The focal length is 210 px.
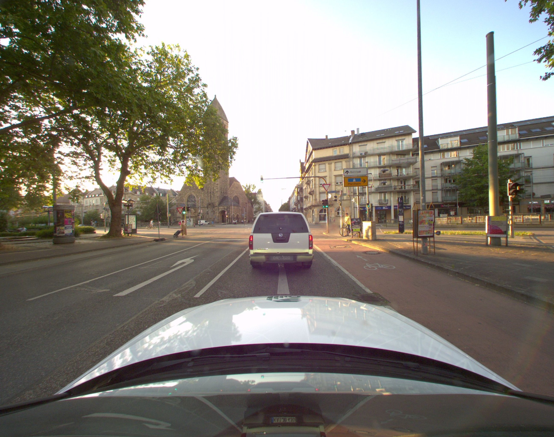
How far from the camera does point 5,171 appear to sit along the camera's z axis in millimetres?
15249

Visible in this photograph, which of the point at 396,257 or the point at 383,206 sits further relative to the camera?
the point at 383,206

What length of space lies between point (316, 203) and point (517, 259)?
45036 mm

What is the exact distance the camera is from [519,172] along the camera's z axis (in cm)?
3580

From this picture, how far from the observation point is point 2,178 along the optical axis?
1407 centimetres

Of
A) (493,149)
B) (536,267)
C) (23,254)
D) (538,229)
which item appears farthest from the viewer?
(538,229)

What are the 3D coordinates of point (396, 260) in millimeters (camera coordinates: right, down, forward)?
(3812, 1409, 6827)

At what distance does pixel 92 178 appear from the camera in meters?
24.7

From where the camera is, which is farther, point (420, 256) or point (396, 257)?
point (396, 257)

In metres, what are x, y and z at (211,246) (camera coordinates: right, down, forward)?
(-3.98, 1.65, 11.81)

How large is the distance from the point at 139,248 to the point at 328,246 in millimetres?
11449

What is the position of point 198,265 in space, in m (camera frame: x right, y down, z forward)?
(-2.81, 1.61, 7.03)

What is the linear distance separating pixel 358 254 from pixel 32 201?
58.9 metres

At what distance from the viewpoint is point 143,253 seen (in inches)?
414

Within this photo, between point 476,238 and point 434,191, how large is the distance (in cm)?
4066

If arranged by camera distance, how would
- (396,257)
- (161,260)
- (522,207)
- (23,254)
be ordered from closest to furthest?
(396,257) < (161,260) < (23,254) < (522,207)

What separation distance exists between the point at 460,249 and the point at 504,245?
108 inches

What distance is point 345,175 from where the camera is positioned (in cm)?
1320

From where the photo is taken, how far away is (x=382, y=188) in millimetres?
45027

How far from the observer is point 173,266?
701cm

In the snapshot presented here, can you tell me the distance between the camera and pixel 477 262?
571cm

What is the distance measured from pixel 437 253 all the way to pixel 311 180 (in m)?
50.7

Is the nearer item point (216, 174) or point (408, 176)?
point (216, 174)
